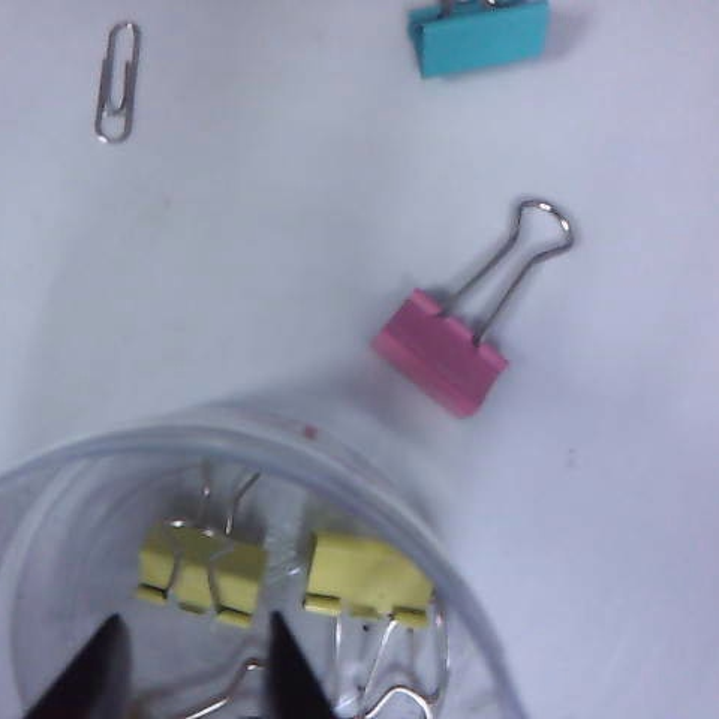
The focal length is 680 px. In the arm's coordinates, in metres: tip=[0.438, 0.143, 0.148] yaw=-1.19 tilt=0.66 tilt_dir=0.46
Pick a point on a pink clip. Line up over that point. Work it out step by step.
Pink clip: pixel (442, 352)
Where the gripper would land: (243, 554)
Offset right in the image ≈ 0.042 m
Offset up in the image ≈ 0.043 m
Image right, in the arm's axes = (cos(yaw), sin(yaw)) = (cos(-1.19), sin(-1.19)) = (0.372, -0.928)
Image up, in the arm's axes = (-sin(yaw), cos(yaw)) = (0.928, 0.372)
Move = offset right × image right + offset up × image up = 0.042 × (0.372, -0.928) + 0.043 × (0.928, 0.372) = (0.056, -0.023) m
Goal = tip + move = (0.438, 0.143) + (0.056, -0.023) = (0.494, 0.120) m
Distance to move = √(0.056² + (-0.023)²) = 0.061 m
Lined up before moving (within 0.02 m)? 0.061 ≥ 0.02, so no
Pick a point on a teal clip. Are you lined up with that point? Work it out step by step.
Teal clip: pixel (480, 32)
Where the gripper would land: (243, 554)
Offset right in the image ≈ 0.049 m
Offset up in the image ≈ 0.109 m
Image right, in the arm's axes = (cos(yaw), sin(yaw)) = (cos(-1.19), sin(-1.19)) = (0.372, -0.928)
Image up, in the arm's axes = (-sin(yaw), cos(yaw)) = (0.928, 0.372)
Move = offset right × image right + offset up × image up = 0.049 × (0.372, -0.928) + 0.109 × (0.928, 0.372) = (0.119, -0.005) m
Goal = tip + move = (0.438, 0.143) + (0.119, -0.005) = (0.557, 0.138) m
Distance to move = √(0.119² + (-0.005)²) = 0.119 m
Lined up (within 0.02 m)? 0.119 ≥ 0.02, so no
